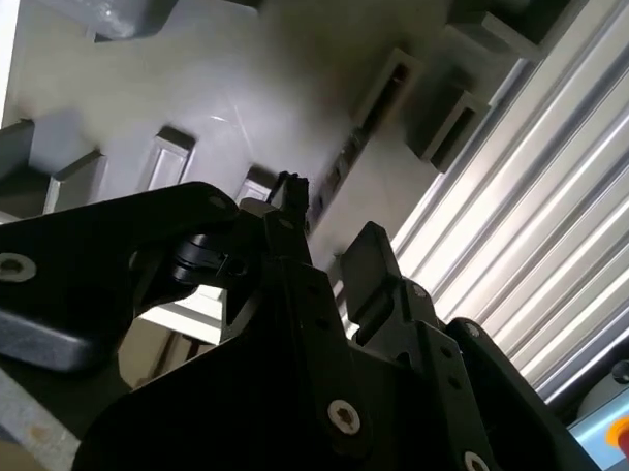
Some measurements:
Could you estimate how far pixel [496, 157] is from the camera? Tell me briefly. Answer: Depth: 8.6 in.
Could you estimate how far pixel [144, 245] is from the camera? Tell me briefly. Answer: Depth: 3.3 in.
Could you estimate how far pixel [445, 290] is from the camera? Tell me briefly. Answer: Depth: 10.3 in.
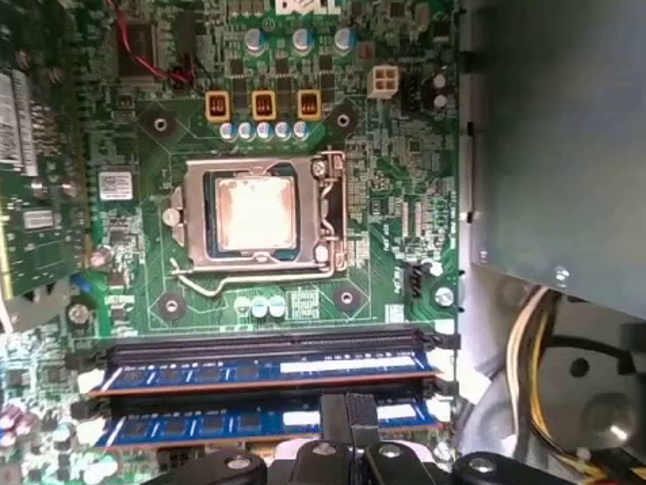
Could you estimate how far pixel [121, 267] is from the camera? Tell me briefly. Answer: Depth: 8.7 in.
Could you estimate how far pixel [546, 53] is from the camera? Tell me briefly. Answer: Depth: 7.0 in.
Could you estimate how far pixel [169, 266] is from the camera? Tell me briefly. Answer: Depth: 8.8 in.
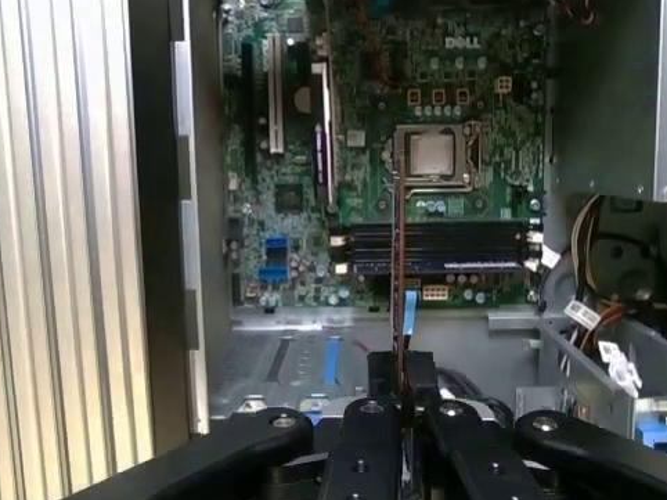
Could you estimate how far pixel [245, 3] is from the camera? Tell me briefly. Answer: Depth: 15.8 in.
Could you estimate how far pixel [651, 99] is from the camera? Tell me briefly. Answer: Depth: 10.7 in.
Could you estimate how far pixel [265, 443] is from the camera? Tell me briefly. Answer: Depth: 4.1 in.
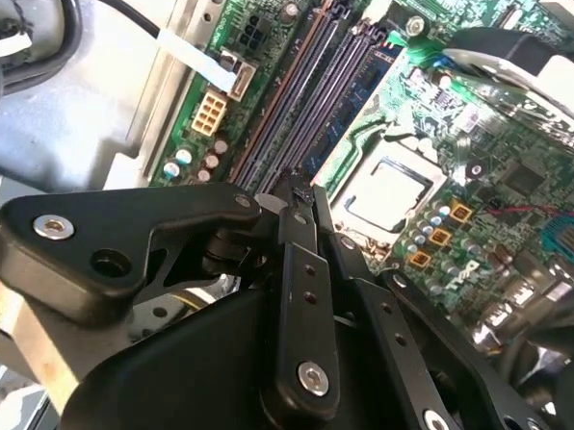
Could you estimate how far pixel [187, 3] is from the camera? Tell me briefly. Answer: Depth: 7.0 in.
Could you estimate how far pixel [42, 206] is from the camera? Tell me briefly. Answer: Depth: 2.9 in.
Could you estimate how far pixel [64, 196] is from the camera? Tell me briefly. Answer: Depth: 3.1 in.
